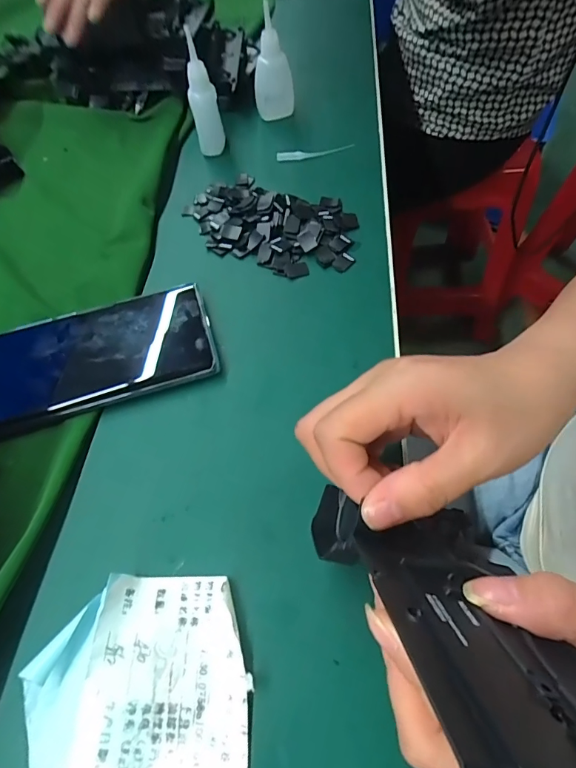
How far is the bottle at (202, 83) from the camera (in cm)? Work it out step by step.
Opposite edges: (187, 24), (215, 156)
Real span ≈ 11.2 cm
Span in pixels = sqrt((215 - 187)^2 + (156 - 24)^2) = 135 px
Focal length ≈ 420 px
Distance from the camera = focal length * real span / span in pixels = 420 * 11.2 / 135 = 34.8 cm
